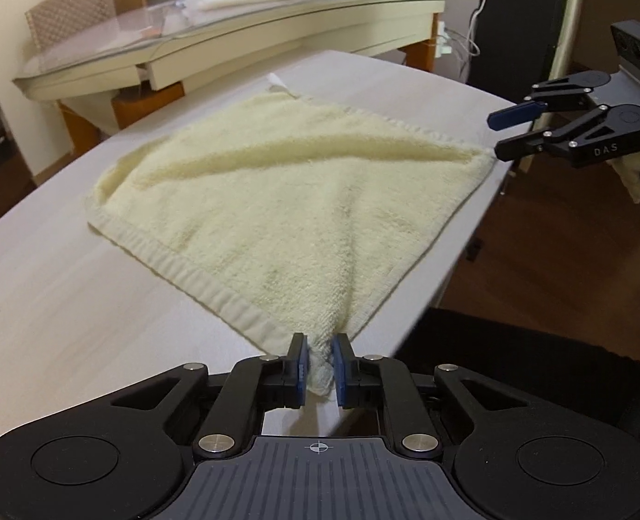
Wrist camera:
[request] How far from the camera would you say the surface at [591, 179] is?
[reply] 145.5 centimetres
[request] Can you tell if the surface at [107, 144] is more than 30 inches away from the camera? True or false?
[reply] False
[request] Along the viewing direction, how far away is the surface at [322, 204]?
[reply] 23.7 centimetres
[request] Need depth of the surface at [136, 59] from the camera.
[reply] 31.2 centimetres
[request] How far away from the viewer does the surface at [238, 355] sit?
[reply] 17.0 centimetres
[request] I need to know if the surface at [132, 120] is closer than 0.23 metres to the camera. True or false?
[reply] False
